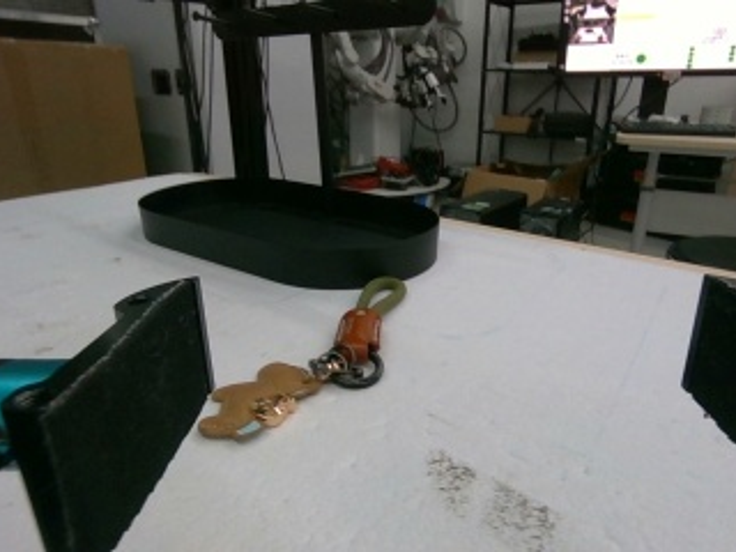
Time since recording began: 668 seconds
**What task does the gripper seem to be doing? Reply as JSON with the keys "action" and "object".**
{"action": "reaching to pick up", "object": "keychain"}

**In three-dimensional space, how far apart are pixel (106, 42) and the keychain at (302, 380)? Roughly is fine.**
about 105 inches

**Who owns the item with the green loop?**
The photo can't tell.

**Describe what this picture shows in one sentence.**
A robot gripper's two black jaws are open around a keychain lying on a white tabletop, with a black oval tray behind it and a cluttered workshop in the background.

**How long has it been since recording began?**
668 seconds

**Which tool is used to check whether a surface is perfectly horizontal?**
A spirit level

